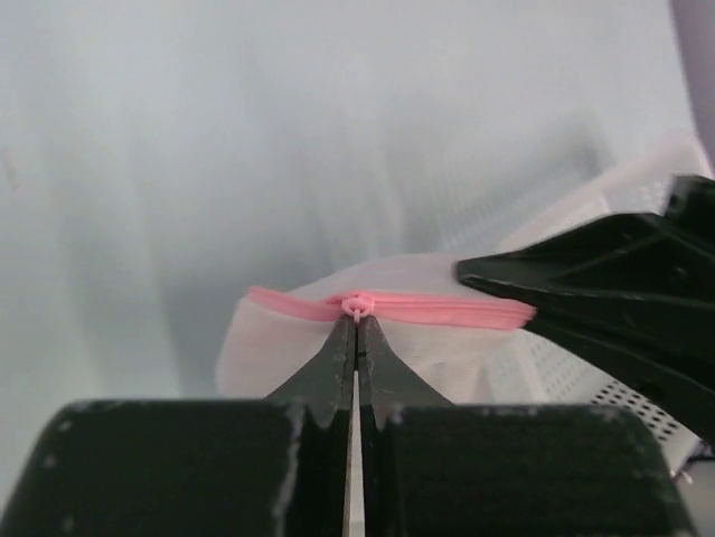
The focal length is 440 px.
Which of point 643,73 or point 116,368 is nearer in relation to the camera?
point 116,368

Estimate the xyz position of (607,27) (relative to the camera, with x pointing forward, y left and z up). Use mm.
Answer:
(564, -327, 316)

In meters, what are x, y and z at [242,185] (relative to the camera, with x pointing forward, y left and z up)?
(0.320, 0.085, 0.061)

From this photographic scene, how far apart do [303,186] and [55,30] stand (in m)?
0.184

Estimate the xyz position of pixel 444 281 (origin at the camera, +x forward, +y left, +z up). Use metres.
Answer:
(0.181, -0.036, -0.005)

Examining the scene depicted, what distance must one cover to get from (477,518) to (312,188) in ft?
1.083

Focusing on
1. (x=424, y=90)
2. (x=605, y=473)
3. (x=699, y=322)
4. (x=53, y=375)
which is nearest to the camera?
(x=605, y=473)

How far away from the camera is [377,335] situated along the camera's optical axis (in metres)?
0.120

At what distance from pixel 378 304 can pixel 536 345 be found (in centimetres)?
33.6

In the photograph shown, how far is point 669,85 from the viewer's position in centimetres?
62.6

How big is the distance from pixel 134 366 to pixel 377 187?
0.749 ft

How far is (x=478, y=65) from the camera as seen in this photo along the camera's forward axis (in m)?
0.445

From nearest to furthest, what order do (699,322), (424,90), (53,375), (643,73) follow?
(699,322), (53,375), (424,90), (643,73)

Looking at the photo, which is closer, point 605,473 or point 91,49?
point 605,473

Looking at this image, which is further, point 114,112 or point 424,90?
point 424,90

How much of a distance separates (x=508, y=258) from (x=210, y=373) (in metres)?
0.214

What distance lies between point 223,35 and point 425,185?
0.204m

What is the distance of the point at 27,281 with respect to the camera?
25.4 cm

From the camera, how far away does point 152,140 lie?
0.964 ft

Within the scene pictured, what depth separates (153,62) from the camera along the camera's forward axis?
0.298 meters

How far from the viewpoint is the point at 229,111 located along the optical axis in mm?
320

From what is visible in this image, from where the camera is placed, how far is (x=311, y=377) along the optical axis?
0.090 meters

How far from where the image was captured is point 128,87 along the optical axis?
29.0cm
